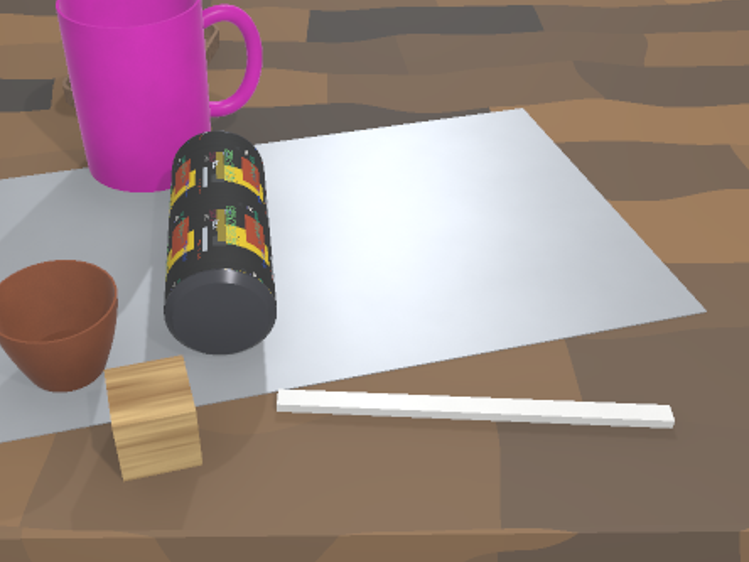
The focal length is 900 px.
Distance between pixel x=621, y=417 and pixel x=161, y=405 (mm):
203 mm
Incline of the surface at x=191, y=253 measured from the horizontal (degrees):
27 deg
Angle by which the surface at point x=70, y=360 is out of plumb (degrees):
13 deg
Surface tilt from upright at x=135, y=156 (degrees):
1 deg
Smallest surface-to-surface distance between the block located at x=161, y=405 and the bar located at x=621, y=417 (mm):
38 mm
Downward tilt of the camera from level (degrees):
39 deg
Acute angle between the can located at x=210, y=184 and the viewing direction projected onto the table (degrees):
10 deg
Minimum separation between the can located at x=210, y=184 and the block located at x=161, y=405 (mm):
29 mm
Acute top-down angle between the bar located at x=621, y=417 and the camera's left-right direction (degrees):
0 deg
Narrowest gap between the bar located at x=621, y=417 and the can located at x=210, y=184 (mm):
28 mm
